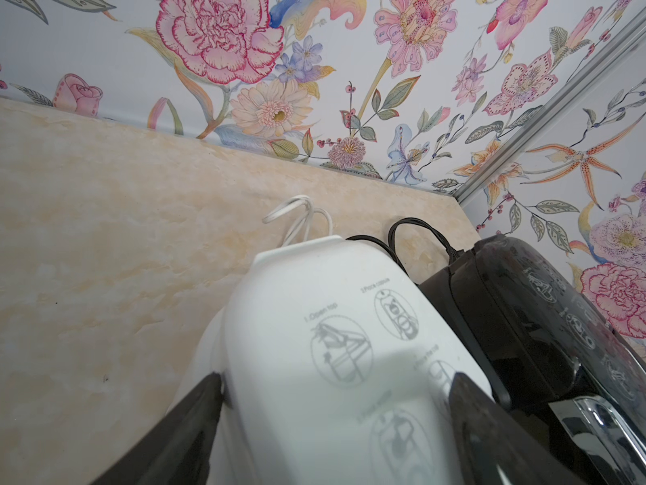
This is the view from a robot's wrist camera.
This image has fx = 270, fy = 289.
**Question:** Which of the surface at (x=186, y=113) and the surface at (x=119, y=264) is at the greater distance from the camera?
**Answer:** surface at (x=186, y=113)

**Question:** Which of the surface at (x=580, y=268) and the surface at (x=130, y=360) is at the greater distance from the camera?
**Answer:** surface at (x=580, y=268)

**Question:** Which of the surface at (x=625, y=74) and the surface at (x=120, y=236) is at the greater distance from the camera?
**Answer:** surface at (x=625, y=74)

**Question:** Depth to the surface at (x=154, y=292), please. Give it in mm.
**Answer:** 301

